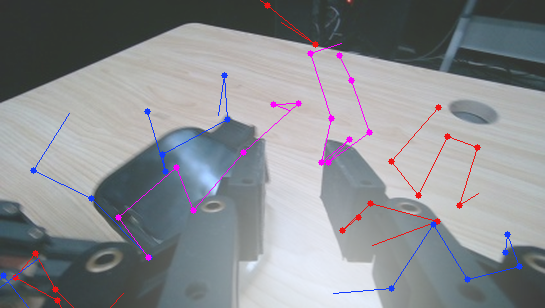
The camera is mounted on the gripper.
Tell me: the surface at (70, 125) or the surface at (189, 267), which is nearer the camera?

the surface at (189, 267)

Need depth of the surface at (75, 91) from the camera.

401mm

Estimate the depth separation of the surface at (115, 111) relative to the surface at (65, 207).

110mm

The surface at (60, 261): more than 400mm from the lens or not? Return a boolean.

false

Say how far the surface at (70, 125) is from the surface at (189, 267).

375mm

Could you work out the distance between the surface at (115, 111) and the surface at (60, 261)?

256mm

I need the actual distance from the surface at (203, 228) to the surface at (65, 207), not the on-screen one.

255mm

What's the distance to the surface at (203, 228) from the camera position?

63mm

